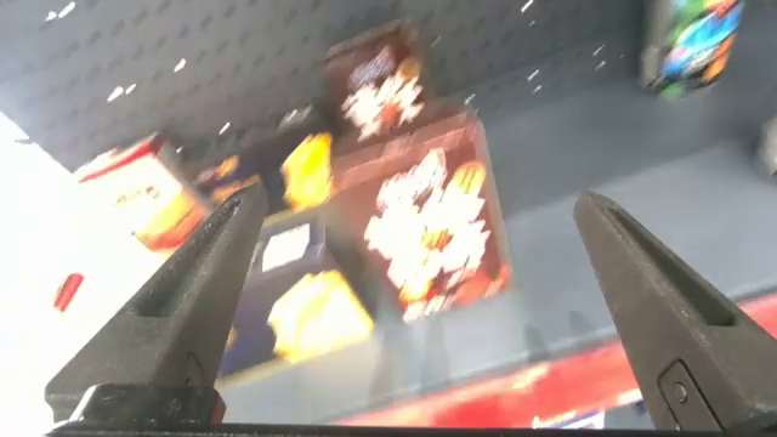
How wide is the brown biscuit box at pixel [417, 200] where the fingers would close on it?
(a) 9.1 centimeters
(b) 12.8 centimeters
a
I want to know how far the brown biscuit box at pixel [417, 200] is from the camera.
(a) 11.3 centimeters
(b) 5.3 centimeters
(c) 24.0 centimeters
c
